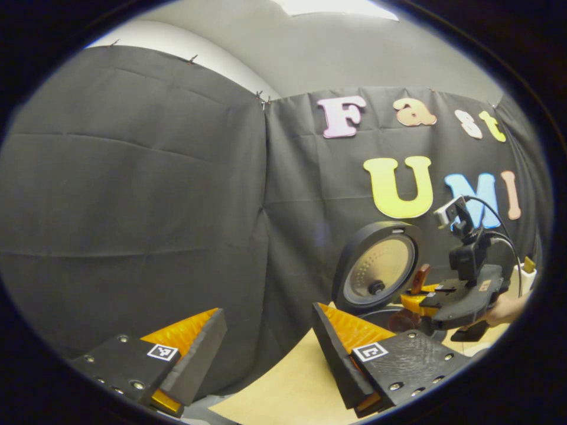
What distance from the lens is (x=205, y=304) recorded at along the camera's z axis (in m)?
0.62

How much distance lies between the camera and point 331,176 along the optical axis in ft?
2.94

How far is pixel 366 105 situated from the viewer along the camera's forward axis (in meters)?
0.88

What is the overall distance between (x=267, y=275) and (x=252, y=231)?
284 millimetres

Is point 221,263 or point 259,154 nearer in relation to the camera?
point 221,263

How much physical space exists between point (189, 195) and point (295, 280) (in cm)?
66.6

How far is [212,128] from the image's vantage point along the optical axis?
77.2 centimetres

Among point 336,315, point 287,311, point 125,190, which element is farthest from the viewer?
point 287,311

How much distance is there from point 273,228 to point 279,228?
31 mm

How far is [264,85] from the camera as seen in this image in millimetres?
2137

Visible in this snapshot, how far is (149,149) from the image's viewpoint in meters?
0.52

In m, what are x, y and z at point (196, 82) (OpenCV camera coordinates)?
(-0.439, -0.794, 0.694)

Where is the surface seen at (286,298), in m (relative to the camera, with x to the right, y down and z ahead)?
(0.021, 0.511, 0.898)

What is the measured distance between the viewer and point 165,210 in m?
0.57

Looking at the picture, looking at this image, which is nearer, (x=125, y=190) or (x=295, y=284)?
(x=125, y=190)

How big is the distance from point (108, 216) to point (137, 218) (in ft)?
0.35

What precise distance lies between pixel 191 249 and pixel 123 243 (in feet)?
0.86

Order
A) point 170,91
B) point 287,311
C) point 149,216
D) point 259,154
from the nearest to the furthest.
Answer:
point 149,216
point 170,91
point 287,311
point 259,154

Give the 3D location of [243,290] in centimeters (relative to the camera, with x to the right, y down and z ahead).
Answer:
(-17.9, 40.2, 77.9)

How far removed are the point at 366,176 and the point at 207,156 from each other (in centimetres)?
73.9

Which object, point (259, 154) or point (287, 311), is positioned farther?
point (259, 154)

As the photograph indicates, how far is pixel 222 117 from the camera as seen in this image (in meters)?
0.83

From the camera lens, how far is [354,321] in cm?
10.8
